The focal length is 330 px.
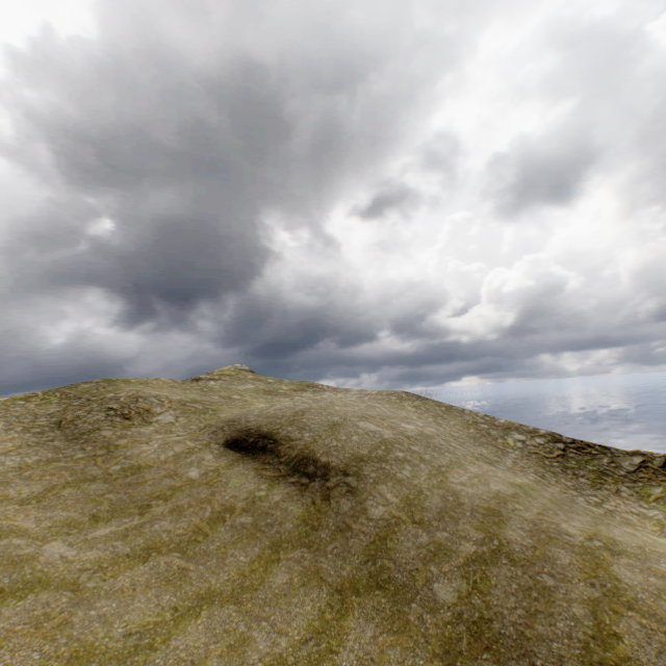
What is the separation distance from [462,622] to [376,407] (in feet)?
68.3

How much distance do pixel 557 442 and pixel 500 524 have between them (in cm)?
2217

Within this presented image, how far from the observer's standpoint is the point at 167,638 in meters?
8.22

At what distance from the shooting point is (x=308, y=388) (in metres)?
45.2

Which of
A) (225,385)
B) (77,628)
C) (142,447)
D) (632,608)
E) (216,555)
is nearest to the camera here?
(77,628)

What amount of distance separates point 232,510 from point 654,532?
24.6 m

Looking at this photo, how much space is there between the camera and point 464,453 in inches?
890

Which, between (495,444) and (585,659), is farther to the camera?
(495,444)

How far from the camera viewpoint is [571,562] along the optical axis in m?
10.8

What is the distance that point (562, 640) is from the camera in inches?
334

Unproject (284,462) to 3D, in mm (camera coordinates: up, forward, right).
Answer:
(-6748, 17344, -2520)

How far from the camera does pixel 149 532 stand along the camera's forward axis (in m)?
12.3

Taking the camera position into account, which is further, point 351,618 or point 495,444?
point 495,444

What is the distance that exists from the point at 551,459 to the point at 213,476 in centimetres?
2674

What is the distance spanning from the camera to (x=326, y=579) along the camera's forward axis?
34.8ft

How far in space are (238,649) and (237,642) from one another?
0.64ft

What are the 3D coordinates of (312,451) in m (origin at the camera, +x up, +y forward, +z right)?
(-6.16, 17.38, -1.06)

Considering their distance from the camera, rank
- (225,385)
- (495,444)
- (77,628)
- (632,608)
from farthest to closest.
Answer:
(225,385), (495,444), (632,608), (77,628)

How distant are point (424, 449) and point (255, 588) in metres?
12.5

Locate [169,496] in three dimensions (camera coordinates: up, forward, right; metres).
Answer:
(-7.18, 14.59, -7.18)

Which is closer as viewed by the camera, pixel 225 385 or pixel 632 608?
pixel 632 608

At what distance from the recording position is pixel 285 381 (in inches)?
1980

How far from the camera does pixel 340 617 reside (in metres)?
9.38
